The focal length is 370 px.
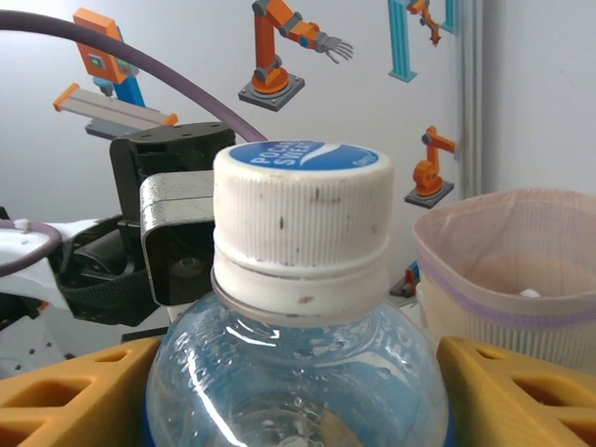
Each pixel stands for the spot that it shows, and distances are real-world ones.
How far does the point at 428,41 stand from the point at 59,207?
756 mm

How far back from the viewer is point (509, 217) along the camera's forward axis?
1.828 ft

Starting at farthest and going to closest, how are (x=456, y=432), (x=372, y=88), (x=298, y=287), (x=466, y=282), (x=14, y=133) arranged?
(x=372, y=88) → (x=14, y=133) → (x=466, y=282) → (x=456, y=432) → (x=298, y=287)

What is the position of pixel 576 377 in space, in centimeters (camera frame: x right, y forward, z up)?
(5.3, 6.9, -3.0)

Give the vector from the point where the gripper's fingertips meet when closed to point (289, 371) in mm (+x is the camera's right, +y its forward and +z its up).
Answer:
(-2, -26, 7)

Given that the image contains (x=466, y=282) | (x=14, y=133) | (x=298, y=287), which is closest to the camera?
(x=298, y=287)

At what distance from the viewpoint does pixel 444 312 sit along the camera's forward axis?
44.4cm

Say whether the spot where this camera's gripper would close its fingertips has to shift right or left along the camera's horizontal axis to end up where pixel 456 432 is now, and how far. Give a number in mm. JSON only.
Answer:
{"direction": "right", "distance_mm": 37}

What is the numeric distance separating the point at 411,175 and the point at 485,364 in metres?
0.773

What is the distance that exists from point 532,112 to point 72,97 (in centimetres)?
82.2

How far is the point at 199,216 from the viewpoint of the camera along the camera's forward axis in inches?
3.98

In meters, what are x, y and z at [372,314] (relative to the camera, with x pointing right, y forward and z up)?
(0.015, 0.078, -0.019)

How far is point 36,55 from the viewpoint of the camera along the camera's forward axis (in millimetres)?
560

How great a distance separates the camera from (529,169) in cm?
73.4

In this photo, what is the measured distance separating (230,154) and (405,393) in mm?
58

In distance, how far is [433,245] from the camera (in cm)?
54.9

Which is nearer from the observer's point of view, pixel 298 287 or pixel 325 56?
pixel 298 287

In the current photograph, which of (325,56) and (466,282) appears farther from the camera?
(325,56)

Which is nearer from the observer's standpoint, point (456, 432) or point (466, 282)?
point (456, 432)

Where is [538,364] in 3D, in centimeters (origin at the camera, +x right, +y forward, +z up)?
(4.9, 7.4, -2.9)

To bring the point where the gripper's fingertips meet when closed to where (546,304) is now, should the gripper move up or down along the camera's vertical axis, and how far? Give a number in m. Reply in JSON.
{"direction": "down", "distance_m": 0.039}

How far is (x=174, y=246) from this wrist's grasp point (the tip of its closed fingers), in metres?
0.046

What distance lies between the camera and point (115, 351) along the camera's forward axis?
0.083m

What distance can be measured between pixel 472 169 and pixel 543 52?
0.252 m

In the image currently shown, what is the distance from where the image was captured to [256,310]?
0.068 metres

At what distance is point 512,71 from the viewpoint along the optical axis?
71.7 centimetres

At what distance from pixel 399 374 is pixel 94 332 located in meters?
0.809
